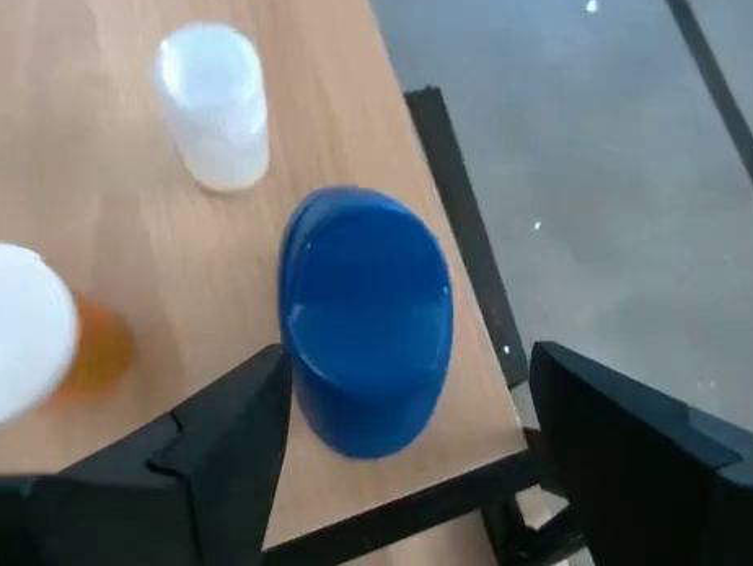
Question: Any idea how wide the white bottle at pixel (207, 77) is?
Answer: Roughly 31 millimeters.

